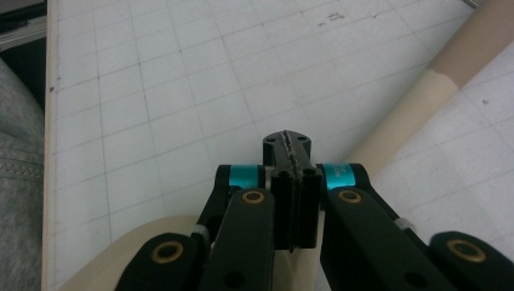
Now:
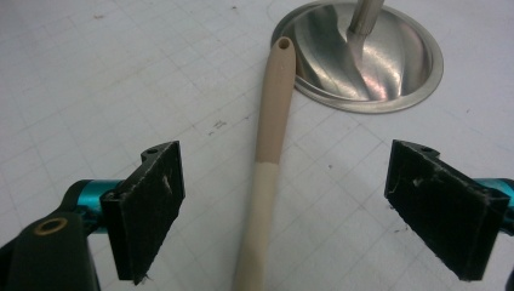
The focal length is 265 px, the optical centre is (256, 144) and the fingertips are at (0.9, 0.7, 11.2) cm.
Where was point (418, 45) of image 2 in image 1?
out of view
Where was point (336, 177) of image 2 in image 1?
[490, 117]
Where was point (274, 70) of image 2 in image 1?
out of view
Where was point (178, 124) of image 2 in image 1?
[283, 6]
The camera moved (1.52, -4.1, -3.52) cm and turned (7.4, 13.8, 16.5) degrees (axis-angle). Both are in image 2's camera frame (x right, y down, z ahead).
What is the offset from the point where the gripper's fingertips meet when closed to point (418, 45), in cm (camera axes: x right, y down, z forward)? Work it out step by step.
In image 1: out of view, so can't triangulate
Estimated depth: about 22.6 cm
Right of the camera: about 14.0 cm
Down from the camera: about -8.6 cm
Offset = (right, down, depth) - fingertips = (14.0, -8.6, 22.6) - (0.9, 0.7, 11.2) = (13.1, -9.3, 11.4) cm
Between the fingers? no
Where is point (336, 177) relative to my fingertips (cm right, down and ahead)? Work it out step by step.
In image 1: (490, 117)
Lens distortion: small
With the camera's turn undone = (490, 117) rotated by (-7.4, -13.8, -16.5) degrees = (383, 106)
Disparity in y = 106 - 177 = -71 px
Pixels from centre = 106 - 144 = -38 px
Depth = (focal length * move down - pixels from centre * move ahead) / disparity = (265 * (-4.1) - (-38) * (-3.52)) / (-71) = (-1086.5 - 133.76) / (-71) = -1220.26 / (-71) = 17.2 cm
Right of the camera = (x - centre x) * depth / focal length = (336 - 256) * 17.2 / 265 = 5.2 cm
Down from the camera = (y - centre y) * depth / focal length = (177 - 144) * 17.2 / 265 = 2.1 cm
Offset = (right, down, depth) - fingertips = (5.2, 2.1, 17.2) - (0.9, 0.7, 11.2) = (4.3, 1.4, 6.0) cm
Between the fingers? no
